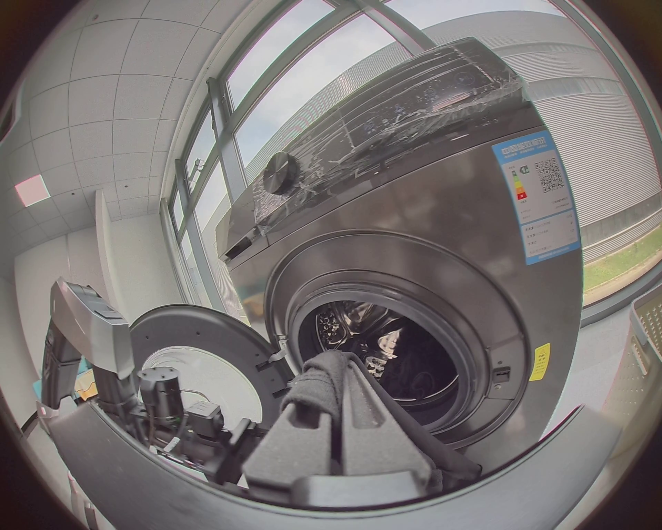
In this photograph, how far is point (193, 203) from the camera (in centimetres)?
207.1

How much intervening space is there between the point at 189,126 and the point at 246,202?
2830 millimetres

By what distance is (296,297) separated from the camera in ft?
0.980

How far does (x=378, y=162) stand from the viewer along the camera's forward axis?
6.19 inches

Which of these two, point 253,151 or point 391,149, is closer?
point 391,149

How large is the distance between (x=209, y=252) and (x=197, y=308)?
2242 millimetres

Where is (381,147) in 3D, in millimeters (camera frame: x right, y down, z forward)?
(48, -112, 149)

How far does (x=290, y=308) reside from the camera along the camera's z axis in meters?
0.314

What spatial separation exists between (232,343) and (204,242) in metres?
2.454

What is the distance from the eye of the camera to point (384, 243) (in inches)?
7.36

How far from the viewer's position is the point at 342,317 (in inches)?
25.37

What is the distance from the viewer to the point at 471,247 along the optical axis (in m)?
0.138

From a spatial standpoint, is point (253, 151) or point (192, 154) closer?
point (253, 151)

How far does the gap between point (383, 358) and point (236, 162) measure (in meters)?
1.717

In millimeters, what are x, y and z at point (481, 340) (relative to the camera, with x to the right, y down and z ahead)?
(169, 85, 155)

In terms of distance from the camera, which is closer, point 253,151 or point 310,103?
point 310,103

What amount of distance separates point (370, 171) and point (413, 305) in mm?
151

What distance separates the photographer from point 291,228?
0.808ft

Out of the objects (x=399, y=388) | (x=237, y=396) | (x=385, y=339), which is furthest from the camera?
(x=385, y=339)

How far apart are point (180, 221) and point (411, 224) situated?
378.9 centimetres

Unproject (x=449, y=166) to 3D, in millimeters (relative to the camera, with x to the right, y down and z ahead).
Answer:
(104, -86, 127)

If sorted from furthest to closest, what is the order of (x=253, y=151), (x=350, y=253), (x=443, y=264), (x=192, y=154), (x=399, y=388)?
(x=192, y=154) → (x=253, y=151) → (x=399, y=388) → (x=350, y=253) → (x=443, y=264)

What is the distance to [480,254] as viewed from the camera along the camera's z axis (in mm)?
134
